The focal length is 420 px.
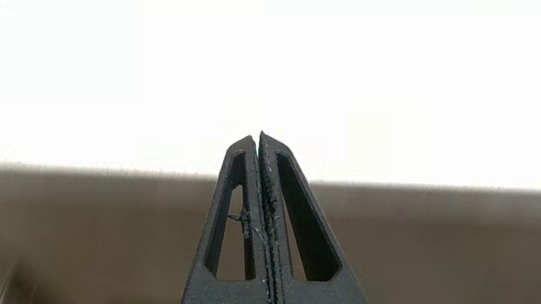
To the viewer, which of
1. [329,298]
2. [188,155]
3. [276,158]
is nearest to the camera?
[329,298]

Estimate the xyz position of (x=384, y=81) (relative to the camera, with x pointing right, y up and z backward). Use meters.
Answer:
(0.081, 0.051, -0.318)

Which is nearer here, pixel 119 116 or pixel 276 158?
pixel 276 158

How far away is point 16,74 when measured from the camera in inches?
12.20

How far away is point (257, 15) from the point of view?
1.189 feet

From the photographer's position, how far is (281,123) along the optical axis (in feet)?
0.95

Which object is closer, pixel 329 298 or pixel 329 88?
pixel 329 298

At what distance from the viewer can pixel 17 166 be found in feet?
0.85

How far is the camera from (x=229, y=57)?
1.081 feet

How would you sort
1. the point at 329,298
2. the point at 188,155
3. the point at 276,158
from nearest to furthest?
1. the point at 329,298
2. the point at 276,158
3. the point at 188,155

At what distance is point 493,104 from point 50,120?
30.5 cm

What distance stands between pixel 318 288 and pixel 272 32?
0.29 m

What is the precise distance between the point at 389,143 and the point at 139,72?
0.612 feet

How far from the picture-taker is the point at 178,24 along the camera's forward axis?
352mm

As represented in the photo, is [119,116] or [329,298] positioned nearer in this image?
[329,298]

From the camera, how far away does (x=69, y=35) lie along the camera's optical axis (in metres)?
0.34

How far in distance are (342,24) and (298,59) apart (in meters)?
0.06

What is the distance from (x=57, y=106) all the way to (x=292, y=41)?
0.19 m

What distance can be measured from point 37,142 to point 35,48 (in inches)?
4.08

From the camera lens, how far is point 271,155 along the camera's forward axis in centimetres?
11.7

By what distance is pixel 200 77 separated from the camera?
0.32 metres

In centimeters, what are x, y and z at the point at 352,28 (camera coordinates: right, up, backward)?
(6.5, 9.9, -35.6)

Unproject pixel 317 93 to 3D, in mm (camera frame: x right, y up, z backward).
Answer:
(32, 41, -309)
